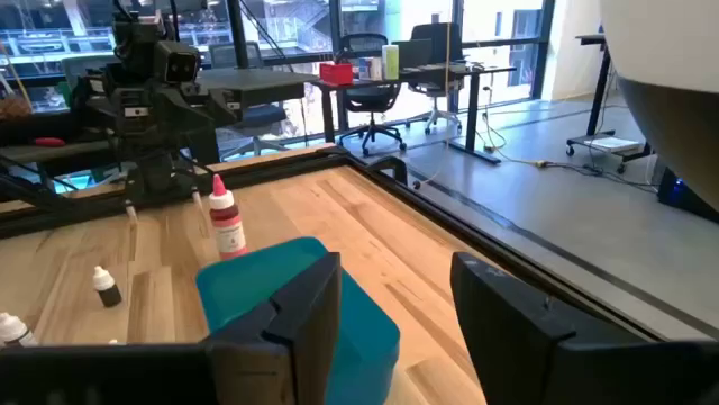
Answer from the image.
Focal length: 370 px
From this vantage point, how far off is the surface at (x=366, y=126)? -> approximately 3.65 metres
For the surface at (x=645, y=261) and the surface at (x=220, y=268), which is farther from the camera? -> the surface at (x=645, y=261)
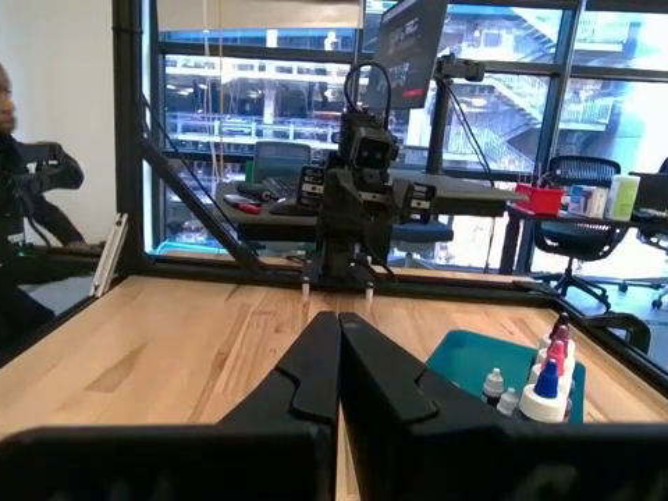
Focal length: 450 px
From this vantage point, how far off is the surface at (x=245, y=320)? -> approximately 0.62 metres
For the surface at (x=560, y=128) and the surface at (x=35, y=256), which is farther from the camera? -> the surface at (x=560, y=128)
